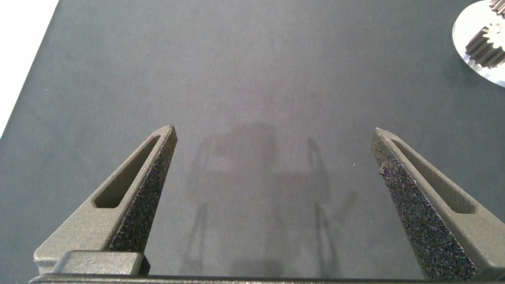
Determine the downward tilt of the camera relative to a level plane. Approximately 67 degrees.
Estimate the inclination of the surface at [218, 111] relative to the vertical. Approximately 90 degrees.
